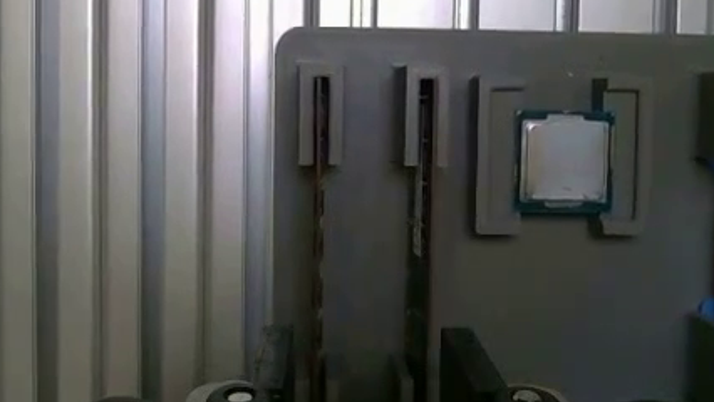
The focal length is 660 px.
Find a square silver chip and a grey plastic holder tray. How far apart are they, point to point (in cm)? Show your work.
Square silver chip: pixel (563, 171), depth ≈ 23.7 cm
Grey plastic holder tray: pixel (579, 305), depth ≈ 25.1 cm
Difference across the image ≈ 5.3 cm
Depth difference = 25.1 − 23.7 = 1.4 cm
Distance = √(difference across the image² + depth difference²) = √(5.3² + 1.4²) = 5.5 cm
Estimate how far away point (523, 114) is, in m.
0.238
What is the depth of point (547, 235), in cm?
24.9
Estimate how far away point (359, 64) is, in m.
0.242
